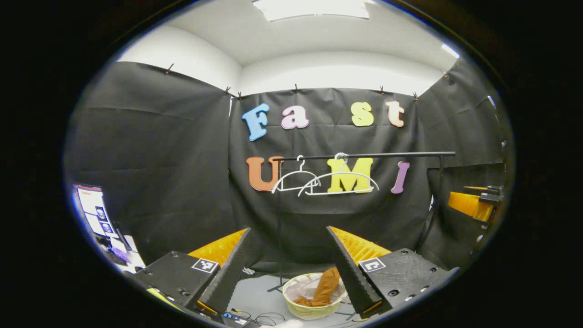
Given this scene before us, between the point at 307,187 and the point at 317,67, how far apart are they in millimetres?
1679

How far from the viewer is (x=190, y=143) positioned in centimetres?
77.7

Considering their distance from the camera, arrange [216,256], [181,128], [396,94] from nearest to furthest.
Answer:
[216,256]
[181,128]
[396,94]

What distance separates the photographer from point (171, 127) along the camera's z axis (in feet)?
2.08

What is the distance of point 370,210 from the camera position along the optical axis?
918mm

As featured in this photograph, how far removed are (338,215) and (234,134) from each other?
3.526 ft

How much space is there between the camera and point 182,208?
0.68m

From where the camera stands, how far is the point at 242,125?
1.12 meters

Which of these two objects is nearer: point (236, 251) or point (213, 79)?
point (236, 251)

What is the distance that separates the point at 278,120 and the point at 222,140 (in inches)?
18.71

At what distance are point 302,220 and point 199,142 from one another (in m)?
0.97

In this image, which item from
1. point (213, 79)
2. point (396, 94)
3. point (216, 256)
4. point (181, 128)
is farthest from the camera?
point (213, 79)

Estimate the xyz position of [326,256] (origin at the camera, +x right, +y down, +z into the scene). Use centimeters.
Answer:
(30.5, 83.9, 97.6)

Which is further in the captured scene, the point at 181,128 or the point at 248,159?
the point at 248,159

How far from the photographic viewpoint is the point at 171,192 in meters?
0.63

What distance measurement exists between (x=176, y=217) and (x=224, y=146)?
0.70 m

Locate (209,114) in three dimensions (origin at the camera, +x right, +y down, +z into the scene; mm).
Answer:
(-604, -457, 914)

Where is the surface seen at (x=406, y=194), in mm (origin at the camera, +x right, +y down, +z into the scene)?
(892, 233, 832)

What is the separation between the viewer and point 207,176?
894mm

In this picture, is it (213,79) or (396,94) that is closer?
(396,94)

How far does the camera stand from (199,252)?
87mm

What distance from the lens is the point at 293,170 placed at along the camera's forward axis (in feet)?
3.41

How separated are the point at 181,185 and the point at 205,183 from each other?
190 millimetres
